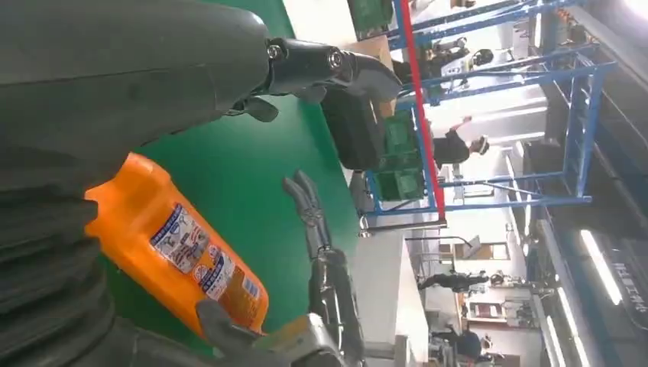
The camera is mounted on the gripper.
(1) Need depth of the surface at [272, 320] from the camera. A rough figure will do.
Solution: 51cm
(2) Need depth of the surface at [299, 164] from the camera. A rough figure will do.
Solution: 64cm
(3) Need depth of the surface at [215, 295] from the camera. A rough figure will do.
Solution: 33cm
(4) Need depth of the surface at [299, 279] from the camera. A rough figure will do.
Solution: 60cm
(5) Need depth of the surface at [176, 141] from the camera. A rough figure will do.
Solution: 37cm
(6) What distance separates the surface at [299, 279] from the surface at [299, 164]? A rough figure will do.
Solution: 22cm
